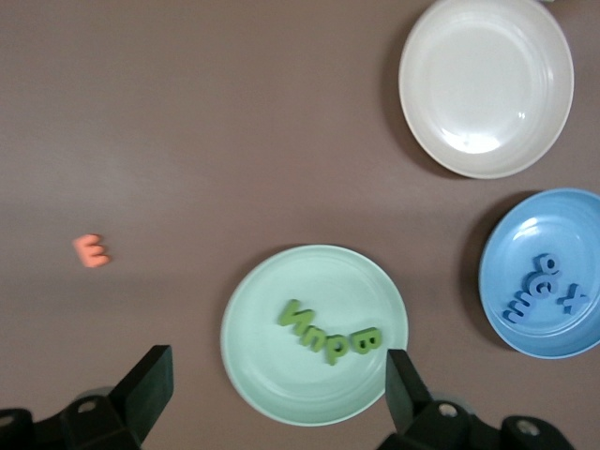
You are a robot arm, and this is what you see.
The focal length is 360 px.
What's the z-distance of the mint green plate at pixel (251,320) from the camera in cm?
39.2 cm
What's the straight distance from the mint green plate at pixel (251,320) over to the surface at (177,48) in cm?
29.4 cm
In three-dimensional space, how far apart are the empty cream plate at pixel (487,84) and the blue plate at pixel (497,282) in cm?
22.6 cm
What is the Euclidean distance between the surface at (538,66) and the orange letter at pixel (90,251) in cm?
52.7 cm
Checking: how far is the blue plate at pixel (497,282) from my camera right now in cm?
42.1 cm
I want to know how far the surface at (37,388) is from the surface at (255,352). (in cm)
23.1 cm
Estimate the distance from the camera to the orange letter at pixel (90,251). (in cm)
36.8 cm
